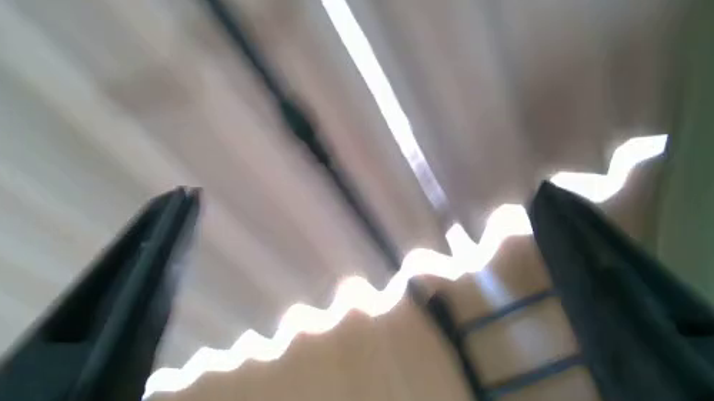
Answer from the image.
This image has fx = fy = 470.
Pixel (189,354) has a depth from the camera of 124.3 cm.
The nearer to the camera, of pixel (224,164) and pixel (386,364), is pixel (224,164).
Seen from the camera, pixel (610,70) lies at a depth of 89.9 cm.
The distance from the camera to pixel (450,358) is 109.8 cm.
